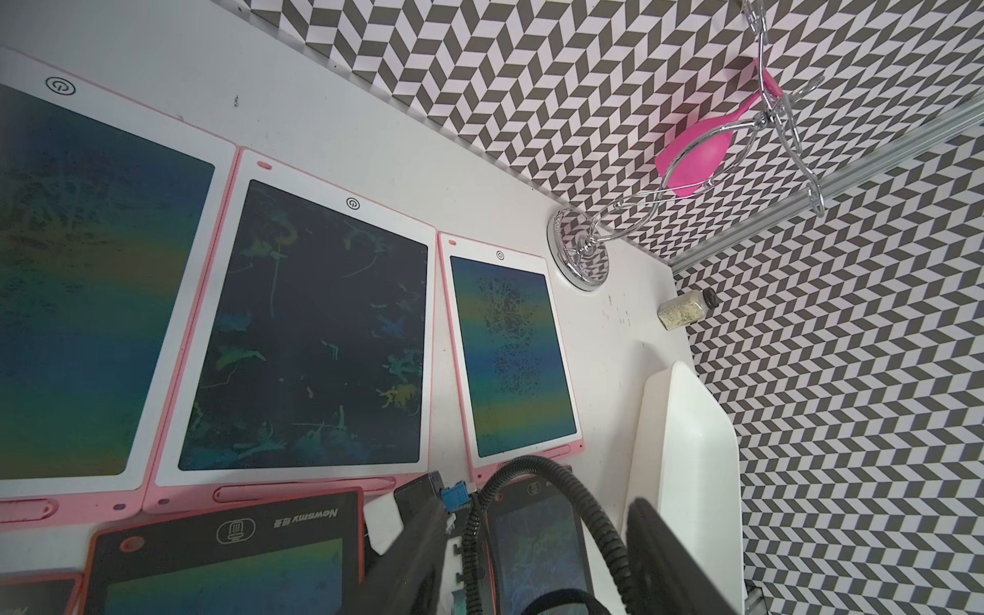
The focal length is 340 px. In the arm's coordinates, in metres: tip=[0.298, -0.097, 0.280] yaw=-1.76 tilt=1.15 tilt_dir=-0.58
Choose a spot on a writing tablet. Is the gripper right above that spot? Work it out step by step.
Writing tablet: at (268, 558)
Where the gripper would land: (303, 534)
Gap right in the image: about -0.019 m
Gap up in the image: about -0.014 m
Image right, in the arm's axes = (cos(yaw), sin(yaw)) = (cos(-1.76), sin(-1.76)) = (-0.188, -0.982)
Image up, in the arm's axes = (-sin(yaw), cos(yaw)) = (0.982, -0.188)
Move = gap right * image right + gap up * image up = -0.019 * (-0.188, -0.982) + (-0.014) * (0.982, -0.188) = (-0.010, 0.021) m
Goal = tip + move = (0.298, -0.097) + (-0.010, 0.021) = (0.288, -0.076) m
Distance to move = sqrt((-0.010)^2 + 0.021^2) = 0.023 m
Lined up (within 0.02 m)? 0.023 >= 0.02, so no
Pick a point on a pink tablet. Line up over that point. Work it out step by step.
Pink tablet: at (302, 400)
Where the gripper would land: (303, 534)
Gap right in the image: about -0.026 m
Gap up in the image: about 0.093 m
Image right, in the arm's axes = (cos(yaw), sin(yaw)) = (cos(-1.76), sin(-1.76)) = (-0.188, -0.982)
Image up, in the arm's axes = (-sin(yaw), cos(yaw)) = (0.982, -0.188)
Move = gap right * image right + gap up * image up = -0.026 * (-0.188, -0.982) + 0.093 * (0.982, -0.188) = (0.096, 0.008) m
Goal = tip + move = (0.298, -0.097) + (0.096, 0.008) = (0.394, -0.089) m
Distance to move = sqrt(0.096^2 + 0.008^2) = 0.096 m
Lined up before moving (within 0.02 m)? 0.096 >= 0.02, so no
